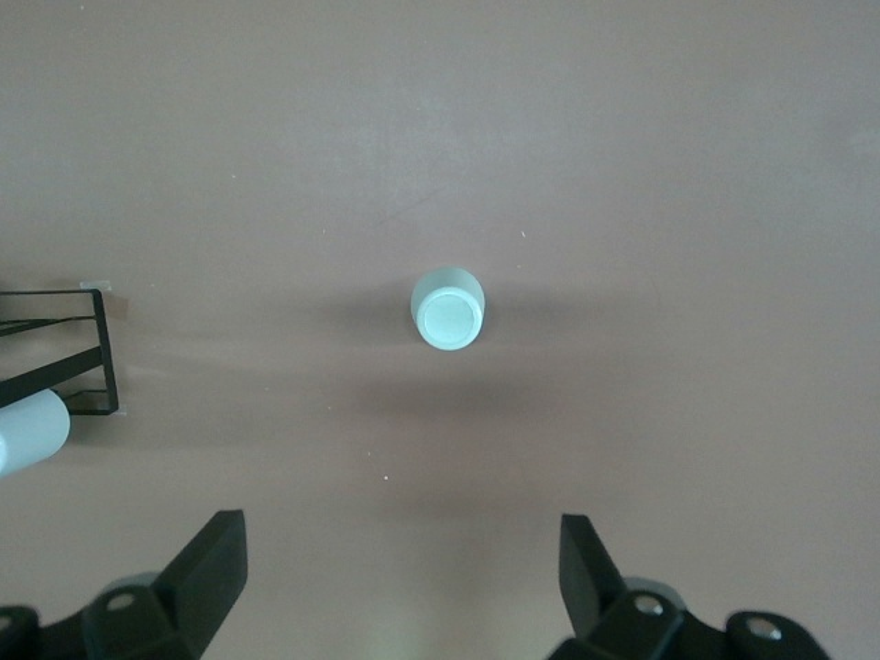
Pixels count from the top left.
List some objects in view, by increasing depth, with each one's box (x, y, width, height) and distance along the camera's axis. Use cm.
1. light blue cup: [411, 267, 74, 84]; 46.1 cm
2. black metal rack: [0, 289, 120, 126]; 55.7 cm

